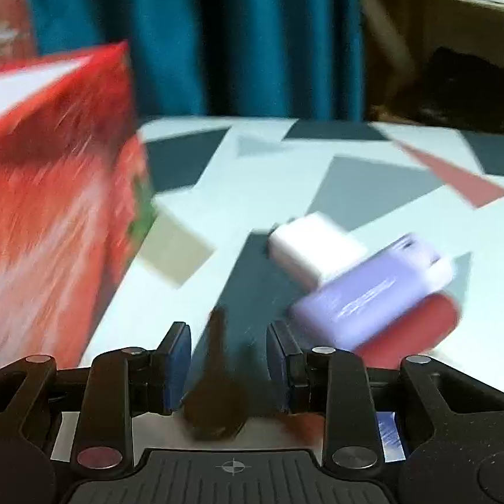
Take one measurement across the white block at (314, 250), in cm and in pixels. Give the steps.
True size ≈ 4.0 cm
Opposite edges: (293, 276), (335, 225)
Size in pixels = √((335 − 293)² + (276 − 225)²) = 66 px
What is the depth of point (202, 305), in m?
0.246
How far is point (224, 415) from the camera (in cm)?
18.4
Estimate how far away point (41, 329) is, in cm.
17.9
